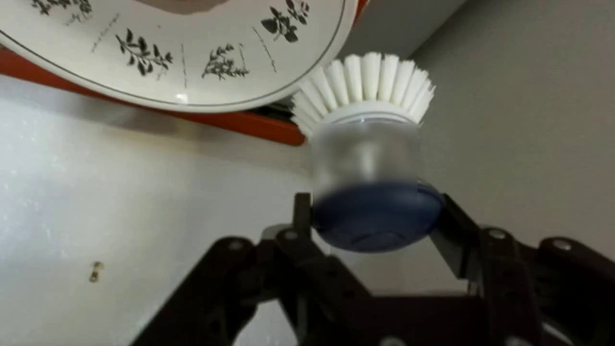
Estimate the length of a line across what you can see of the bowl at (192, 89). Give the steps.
Actual size ≈ 29.0 cm
Opposite edges: (21, 56), (334, 56)
Apparent size = 334 - 21 = 313 px
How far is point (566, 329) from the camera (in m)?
0.111
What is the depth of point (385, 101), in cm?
15.8
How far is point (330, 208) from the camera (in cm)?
14.5
